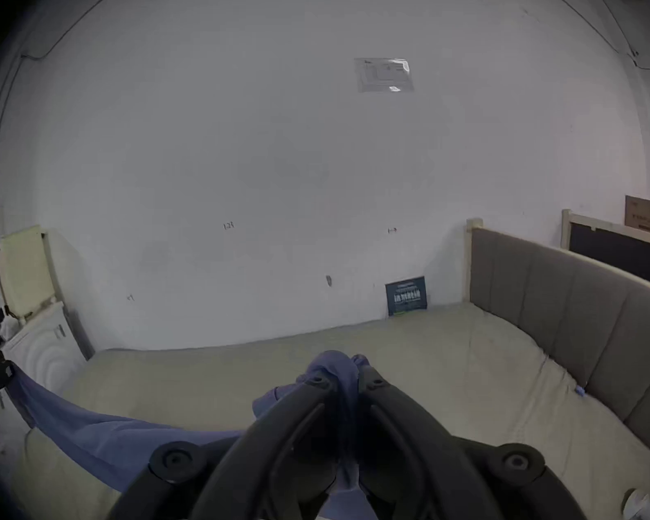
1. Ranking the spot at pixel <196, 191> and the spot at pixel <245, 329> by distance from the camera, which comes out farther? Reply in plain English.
Between the spot at pixel <196, 191> and the spot at pixel <245, 329>, the greater distance from the camera belongs to the spot at pixel <245, 329>.
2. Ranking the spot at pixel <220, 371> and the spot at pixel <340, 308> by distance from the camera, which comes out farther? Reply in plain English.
Between the spot at pixel <220, 371> and the spot at pixel <340, 308>, the greater distance from the camera belongs to the spot at pixel <340, 308>.
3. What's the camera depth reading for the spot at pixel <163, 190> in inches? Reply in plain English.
The spot at pixel <163, 190> is at a depth of 30.9 inches.
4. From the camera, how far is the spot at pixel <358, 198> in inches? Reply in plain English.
From the lens, the spot at pixel <358, 198> is about 32.7 inches away.
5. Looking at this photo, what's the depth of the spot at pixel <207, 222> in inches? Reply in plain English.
The distance from the camera to the spot at pixel <207, 222> is 32.5 inches.
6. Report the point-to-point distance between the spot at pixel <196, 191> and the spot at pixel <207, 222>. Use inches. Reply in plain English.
From the spot at pixel <196, 191> to the spot at pixel <207, 222> it is 5.1 inches.
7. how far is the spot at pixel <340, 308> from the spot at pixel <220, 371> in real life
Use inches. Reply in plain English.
A string stretched from the spot at pixel <220, 371> to the spot at pixel <340, 308> would measure 20.7 inches.
